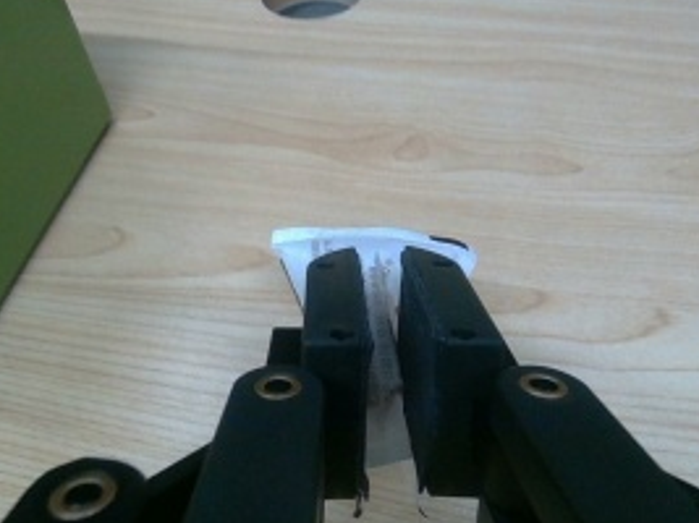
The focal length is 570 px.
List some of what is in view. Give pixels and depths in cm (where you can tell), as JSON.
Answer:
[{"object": "small white packet", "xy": [370, 249]}, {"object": "wooden counter", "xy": [616, 223], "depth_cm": 18.6}]

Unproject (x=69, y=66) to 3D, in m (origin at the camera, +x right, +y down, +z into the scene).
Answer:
(-0.096, -0.067, 0.192)

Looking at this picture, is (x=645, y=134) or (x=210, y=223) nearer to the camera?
(x=210, y=223)

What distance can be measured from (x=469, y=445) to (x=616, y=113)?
0.181 meters

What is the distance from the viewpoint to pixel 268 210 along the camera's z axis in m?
0.192

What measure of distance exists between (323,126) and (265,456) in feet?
0.573

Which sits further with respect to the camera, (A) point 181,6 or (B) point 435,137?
(A) point 181,6

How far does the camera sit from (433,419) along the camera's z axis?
0.080 metres

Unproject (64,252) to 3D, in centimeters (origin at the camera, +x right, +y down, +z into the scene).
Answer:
(-9.4, -0.3, 18.2)

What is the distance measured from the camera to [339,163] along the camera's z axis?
0.676 ft

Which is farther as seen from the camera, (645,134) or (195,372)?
(645,134)

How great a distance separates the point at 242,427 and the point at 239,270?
0.381 ft

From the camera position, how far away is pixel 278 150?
8.33 inches

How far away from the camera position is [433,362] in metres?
0.079

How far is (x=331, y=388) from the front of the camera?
0.255 feet

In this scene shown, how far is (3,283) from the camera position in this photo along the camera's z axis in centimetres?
16.9

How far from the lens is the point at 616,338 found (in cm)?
16.0

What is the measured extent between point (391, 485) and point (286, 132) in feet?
0.447
